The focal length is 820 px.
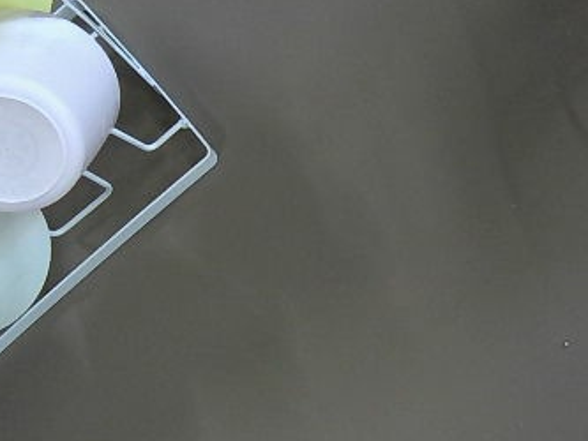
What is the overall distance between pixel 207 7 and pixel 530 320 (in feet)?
0.854

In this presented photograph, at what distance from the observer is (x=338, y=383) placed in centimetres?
44.2

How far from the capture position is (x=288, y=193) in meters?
0.468

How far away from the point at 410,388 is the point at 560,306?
9.2 centimetres

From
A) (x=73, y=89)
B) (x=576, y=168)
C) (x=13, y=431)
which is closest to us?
(x=73, y=89)

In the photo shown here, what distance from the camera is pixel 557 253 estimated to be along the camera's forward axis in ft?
1.422

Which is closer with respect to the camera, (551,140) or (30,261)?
(30,261)

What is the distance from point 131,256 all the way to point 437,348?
181 millimetres

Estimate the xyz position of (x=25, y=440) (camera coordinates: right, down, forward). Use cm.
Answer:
(-15.0, 12.4, 46.9)

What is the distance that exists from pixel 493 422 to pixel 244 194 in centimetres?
18.7

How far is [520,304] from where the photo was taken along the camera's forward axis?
17.00 inches

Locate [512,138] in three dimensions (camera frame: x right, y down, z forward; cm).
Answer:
(12.1, -4.6, 45.0)

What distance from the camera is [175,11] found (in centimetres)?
50.3

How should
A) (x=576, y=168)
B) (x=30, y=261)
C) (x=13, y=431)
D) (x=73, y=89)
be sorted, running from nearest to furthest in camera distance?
(x=73, y=89) < (x=30, y=261) < (x=576, y=168) < (x=13, y=431)

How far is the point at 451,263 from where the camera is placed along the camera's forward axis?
443 millimetres

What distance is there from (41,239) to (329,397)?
16.8 centimetres

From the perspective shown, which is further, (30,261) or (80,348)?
(80,348)

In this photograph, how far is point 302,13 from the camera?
48.8 centimetres

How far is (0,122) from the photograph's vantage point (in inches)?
12.98

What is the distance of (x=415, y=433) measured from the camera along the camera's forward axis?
16.88 inches

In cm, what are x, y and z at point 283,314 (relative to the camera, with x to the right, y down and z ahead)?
(-0.6, 5.2, 45.5)

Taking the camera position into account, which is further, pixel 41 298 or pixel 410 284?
pixel 41 298

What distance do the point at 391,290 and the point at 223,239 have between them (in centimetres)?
10.0
